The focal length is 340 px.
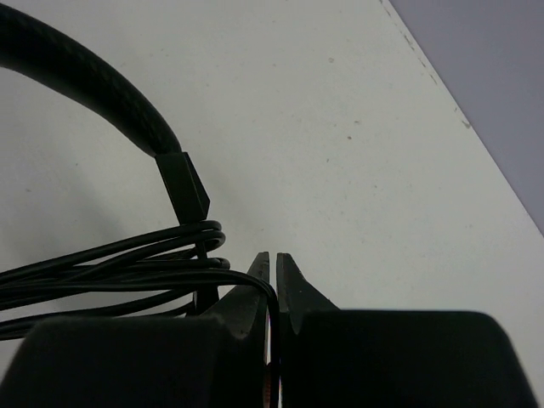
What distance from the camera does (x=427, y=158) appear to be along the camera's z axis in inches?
18.40

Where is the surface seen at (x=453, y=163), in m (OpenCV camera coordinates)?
(0.258, -0.062, 0.483)

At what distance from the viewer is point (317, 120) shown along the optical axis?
0.415 meters

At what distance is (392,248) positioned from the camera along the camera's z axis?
418 millimetres

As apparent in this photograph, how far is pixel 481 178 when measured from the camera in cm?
49.7

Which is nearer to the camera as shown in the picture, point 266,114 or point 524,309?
point 266,114

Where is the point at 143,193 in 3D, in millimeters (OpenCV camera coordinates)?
(-131, -13, 328)

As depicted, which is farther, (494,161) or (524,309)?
(494,161)

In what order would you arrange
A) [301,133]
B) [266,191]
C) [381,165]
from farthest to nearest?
[381,165] > [301,133] > [266,191]

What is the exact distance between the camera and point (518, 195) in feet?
1.686

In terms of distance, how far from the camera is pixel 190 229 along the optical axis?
0.382ft

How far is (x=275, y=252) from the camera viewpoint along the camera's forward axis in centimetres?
36.4

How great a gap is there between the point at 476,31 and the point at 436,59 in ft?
0.216

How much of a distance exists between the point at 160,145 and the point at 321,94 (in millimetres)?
354

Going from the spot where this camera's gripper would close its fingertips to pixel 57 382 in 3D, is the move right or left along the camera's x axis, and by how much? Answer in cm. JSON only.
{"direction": "left", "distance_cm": 1.8}

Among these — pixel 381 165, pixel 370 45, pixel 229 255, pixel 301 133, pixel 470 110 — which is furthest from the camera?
pixel 470 110

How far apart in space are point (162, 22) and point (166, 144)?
33.2 cm

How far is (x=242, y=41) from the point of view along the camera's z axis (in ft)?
1.308

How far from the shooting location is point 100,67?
93 mm

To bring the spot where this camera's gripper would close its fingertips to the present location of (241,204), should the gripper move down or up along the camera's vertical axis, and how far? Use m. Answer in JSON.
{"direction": "up", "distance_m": 0.025}

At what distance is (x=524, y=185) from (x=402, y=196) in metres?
0.218

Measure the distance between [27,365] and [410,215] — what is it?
17.81 inches

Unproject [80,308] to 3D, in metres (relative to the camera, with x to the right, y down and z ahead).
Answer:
(-0.174, 0.091, 0.293)

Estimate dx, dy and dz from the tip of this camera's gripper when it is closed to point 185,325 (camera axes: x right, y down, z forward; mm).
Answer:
(-7, -11, -115)

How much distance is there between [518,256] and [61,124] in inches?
24.13

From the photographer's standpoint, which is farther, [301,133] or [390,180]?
[390,180]

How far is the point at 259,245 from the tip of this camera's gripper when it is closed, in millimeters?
212
